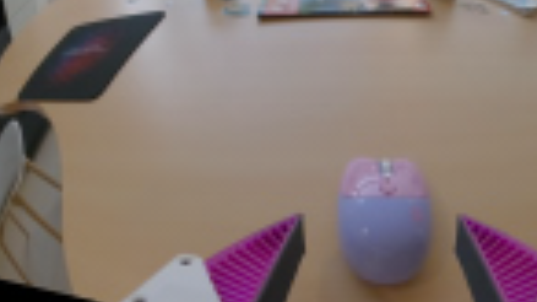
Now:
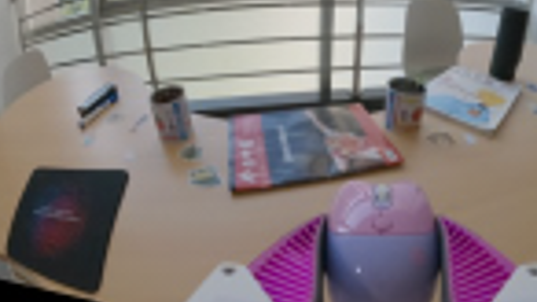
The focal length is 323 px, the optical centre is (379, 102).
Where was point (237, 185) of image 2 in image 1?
[265, 13]
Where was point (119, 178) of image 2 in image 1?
[155, 17]
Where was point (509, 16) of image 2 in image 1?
out of view
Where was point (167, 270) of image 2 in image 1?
[174, 72]
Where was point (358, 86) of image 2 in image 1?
hidden
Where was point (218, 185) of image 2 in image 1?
[248, 15]
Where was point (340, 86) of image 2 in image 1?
hidden
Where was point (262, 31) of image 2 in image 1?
out of view
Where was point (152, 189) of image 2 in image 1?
[185, 20]
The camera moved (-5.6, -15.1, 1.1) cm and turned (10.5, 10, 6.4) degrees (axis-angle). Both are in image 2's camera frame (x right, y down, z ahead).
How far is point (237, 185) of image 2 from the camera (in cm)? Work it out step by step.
In image 1: (265, 13)
Lens distortion: too large to triangulate
Depth by eye ≈ 42.8 cm
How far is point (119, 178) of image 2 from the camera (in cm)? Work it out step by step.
In image 1: (155, 17)
Lens distortion: too large to triangulate
Depth by eye ≈ 38.7 cm
